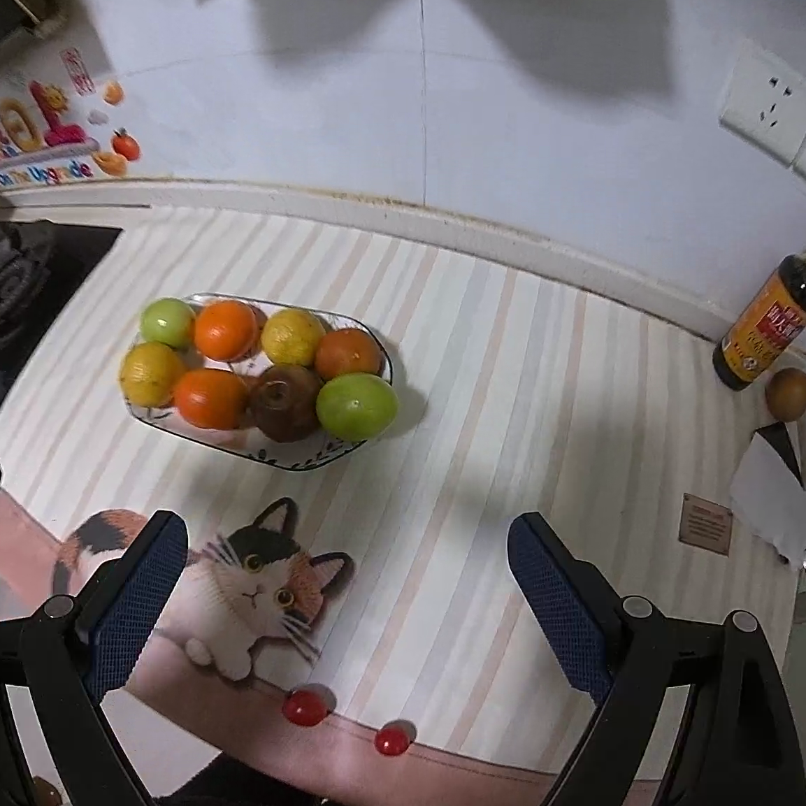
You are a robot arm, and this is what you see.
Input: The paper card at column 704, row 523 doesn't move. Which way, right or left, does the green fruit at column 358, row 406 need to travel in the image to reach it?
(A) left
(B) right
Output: B
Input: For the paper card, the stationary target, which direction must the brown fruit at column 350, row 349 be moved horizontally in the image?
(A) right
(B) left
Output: A
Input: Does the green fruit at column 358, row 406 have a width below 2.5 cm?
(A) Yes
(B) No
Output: B
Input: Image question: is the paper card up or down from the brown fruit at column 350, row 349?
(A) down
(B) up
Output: A
